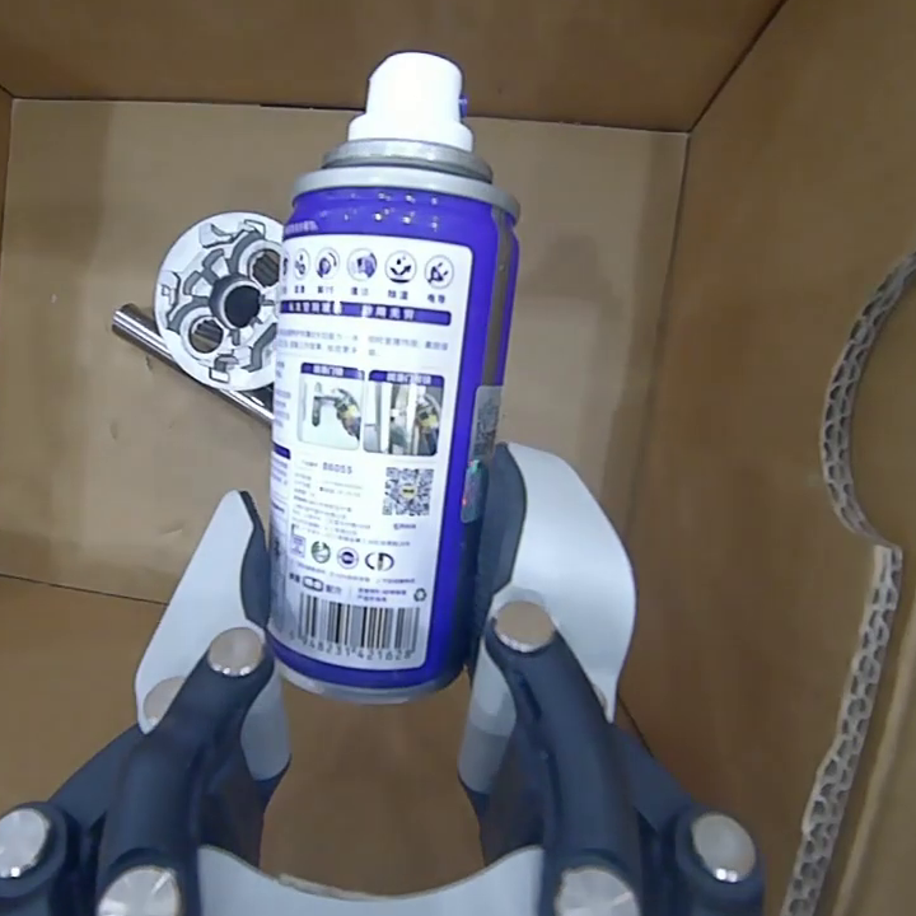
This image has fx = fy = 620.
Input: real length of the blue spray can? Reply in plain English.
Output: That's around 4.4 inches.
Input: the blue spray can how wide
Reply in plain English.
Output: It measures about 1.5 inches.
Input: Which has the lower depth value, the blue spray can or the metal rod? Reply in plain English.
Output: The blue spray can.
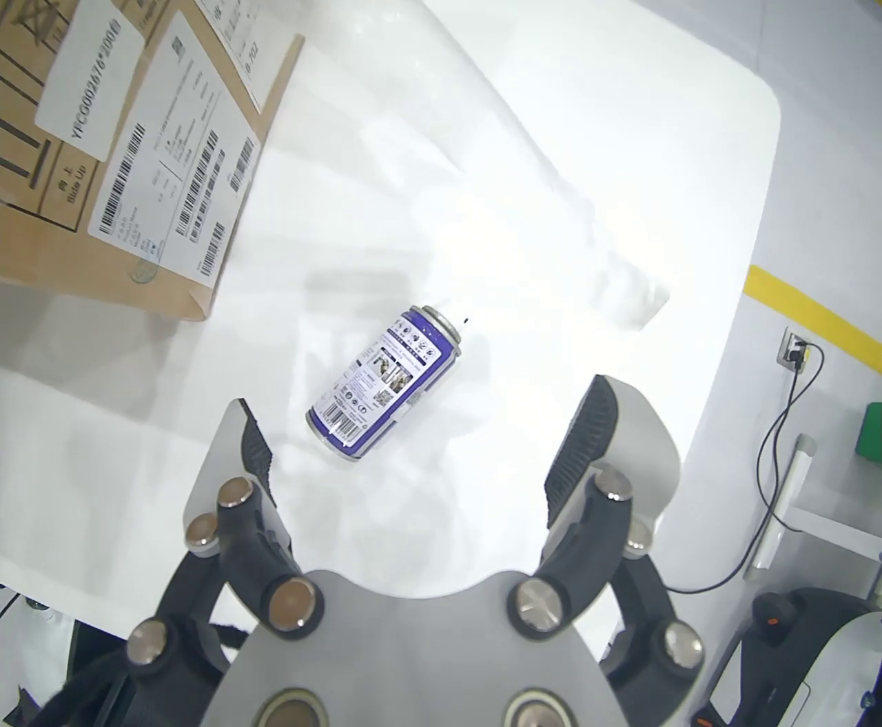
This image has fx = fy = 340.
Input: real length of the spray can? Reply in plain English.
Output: That's around 3.8 inches.
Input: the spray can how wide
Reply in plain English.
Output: It measures about 1.6 inches.
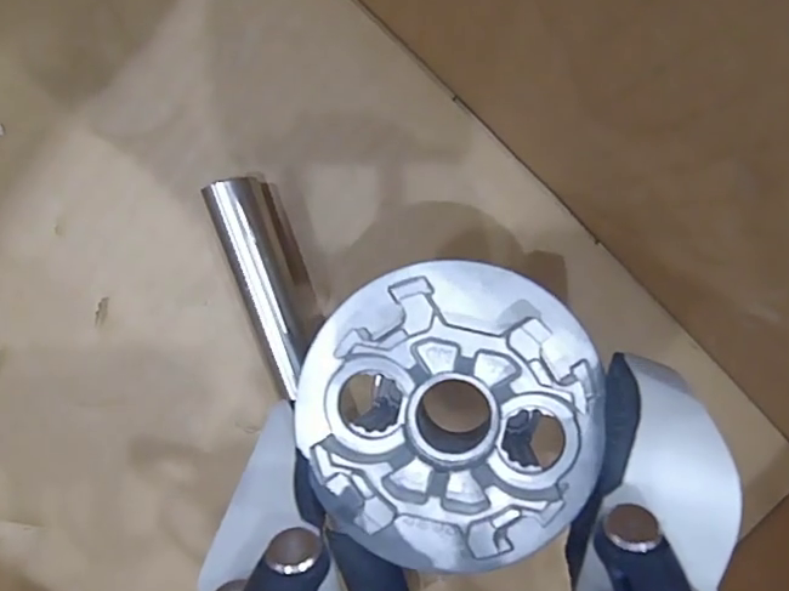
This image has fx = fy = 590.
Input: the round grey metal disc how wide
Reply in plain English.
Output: It measures about 2.2 inches.
